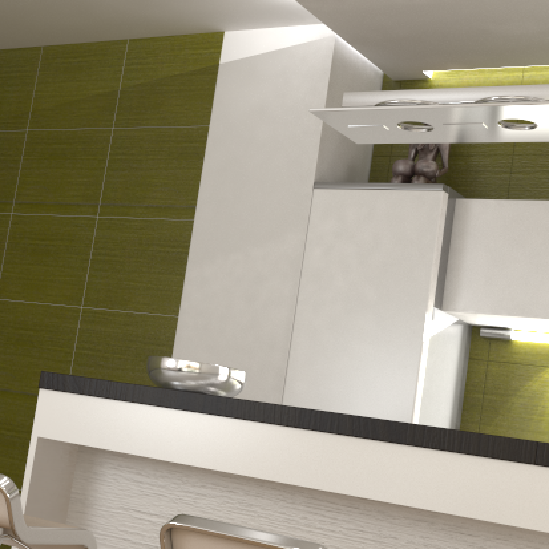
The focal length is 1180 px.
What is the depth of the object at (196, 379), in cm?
361.5
